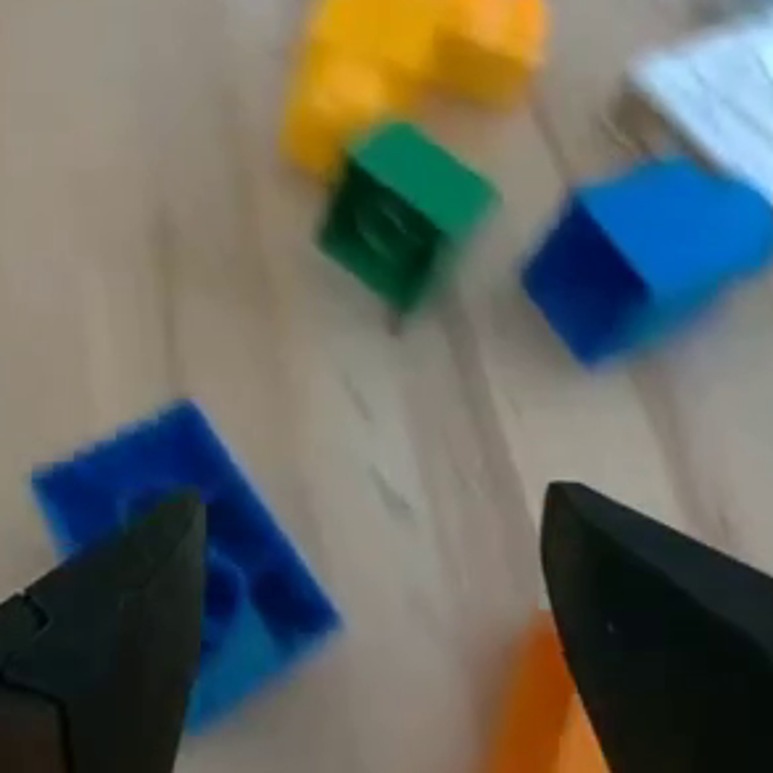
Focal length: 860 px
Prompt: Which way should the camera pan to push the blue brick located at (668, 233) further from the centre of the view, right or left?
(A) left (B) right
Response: A

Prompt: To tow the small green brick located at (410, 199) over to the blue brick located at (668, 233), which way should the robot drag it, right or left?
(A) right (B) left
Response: A

